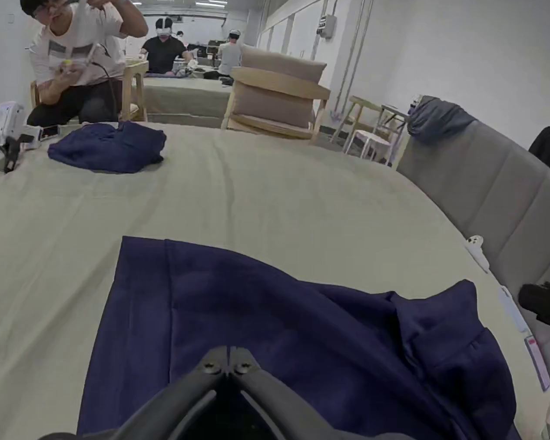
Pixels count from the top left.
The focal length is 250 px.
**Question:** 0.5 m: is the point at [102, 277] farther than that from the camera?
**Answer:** no

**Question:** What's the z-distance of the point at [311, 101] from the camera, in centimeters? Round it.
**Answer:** The point at [311, 101] sits about 121 cm away.

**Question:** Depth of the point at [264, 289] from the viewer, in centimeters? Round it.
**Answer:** 24 cm, roughly.

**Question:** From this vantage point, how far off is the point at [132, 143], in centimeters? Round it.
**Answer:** Roughly 46 cm from the viewpoint.

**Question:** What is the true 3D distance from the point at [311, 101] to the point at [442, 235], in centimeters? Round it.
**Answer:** The distance is about 91 cm.

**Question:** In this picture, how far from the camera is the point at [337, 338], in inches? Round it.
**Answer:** 9 in from the camera.

